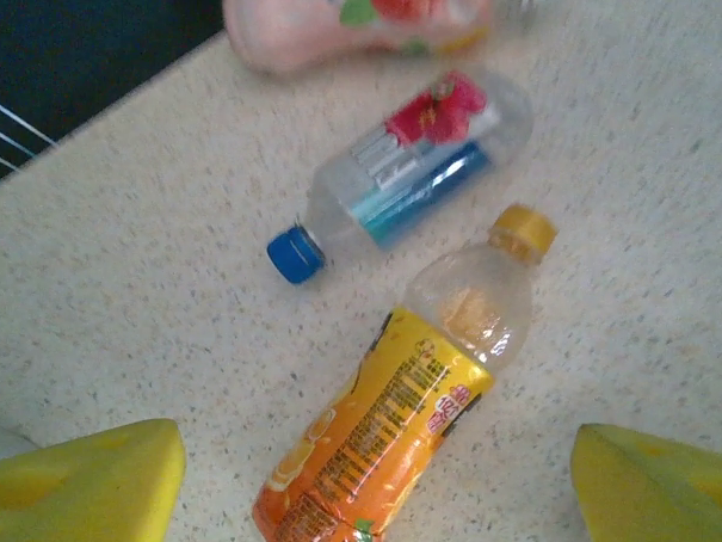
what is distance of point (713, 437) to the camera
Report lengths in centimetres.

22.5 centimetres

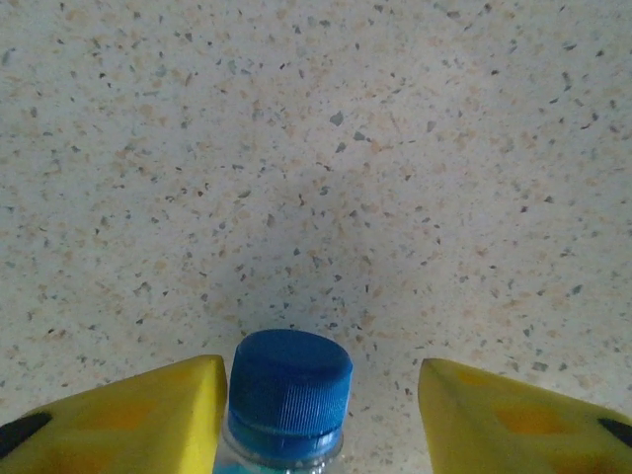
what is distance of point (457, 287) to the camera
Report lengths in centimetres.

12.5 centimetres

